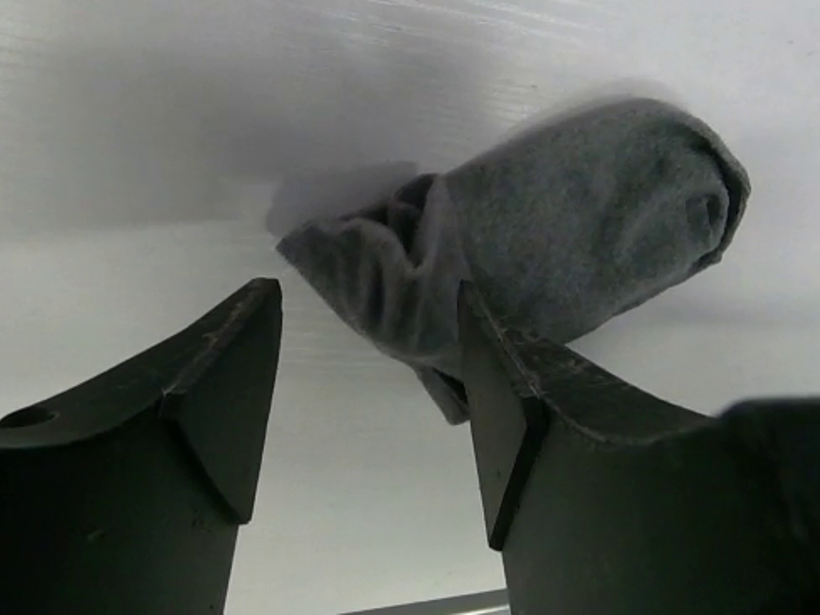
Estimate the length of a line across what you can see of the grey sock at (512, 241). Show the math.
True size ≈ 11.6 cm
Endpoints: (364, 335), (701, 123)
Size in pixels = √((701 - 364)² + (335 - 123)²) = 398 px
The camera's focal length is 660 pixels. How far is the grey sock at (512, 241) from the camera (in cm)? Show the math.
Distance from the camera = focal length · true size / size in pixels = 660 · 11.6 / 398 = 19.2 cm
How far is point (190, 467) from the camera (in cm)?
8.5
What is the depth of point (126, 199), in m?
0.155
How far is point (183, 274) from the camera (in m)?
0.171
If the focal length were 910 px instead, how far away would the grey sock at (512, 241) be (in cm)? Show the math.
Distance from the camera = focal length · true size / size in pixels = 910 · 11.6 / 398 = 26.5 cm
